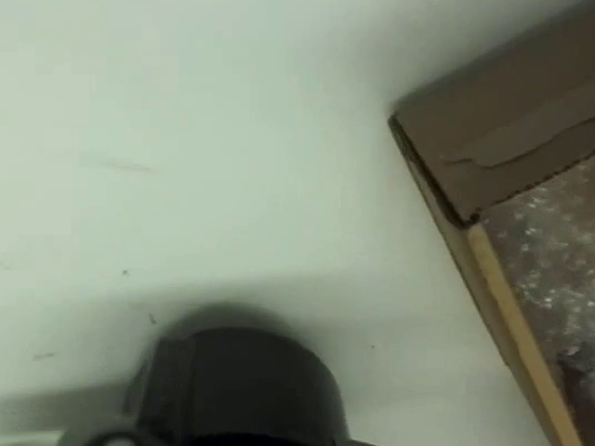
1. What distance separates the spot at [147, 159] from the camera? [cm] No need to be exact.
36 centimetres
2. how far is it the spot at [73, 72] to the spot at [299, 138]
[cm] No need to be exact.
10 centimetres
3. Is the spot at [573, 216] less than 12 centimetres away from where the picture was taken?
no
4. Checking: how far is the spot at [171, 246] from my camera right now? [cm] No need to be exact.
38 centimetres
5. Which one's further back, the spot at [73, 72] or the spot at [299, 308]?
the spot at [299, 308]
